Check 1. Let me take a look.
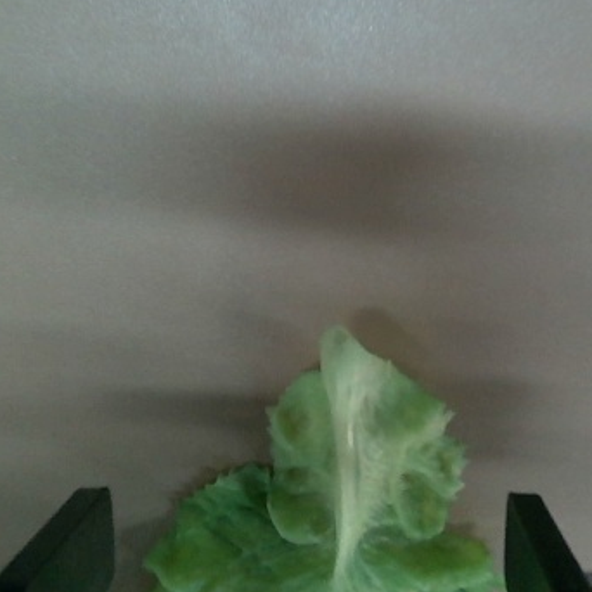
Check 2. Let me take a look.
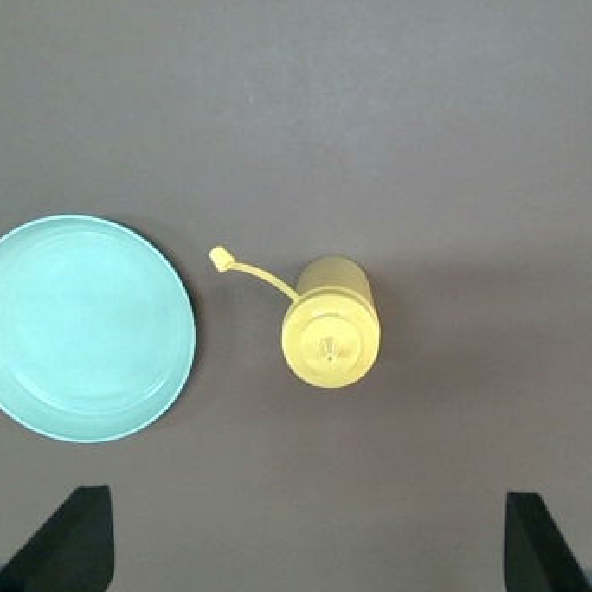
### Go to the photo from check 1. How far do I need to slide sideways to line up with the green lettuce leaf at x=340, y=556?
Right: 5 millimeters.

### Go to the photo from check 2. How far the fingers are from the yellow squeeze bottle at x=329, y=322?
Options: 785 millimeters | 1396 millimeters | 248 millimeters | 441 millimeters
248 millimeters

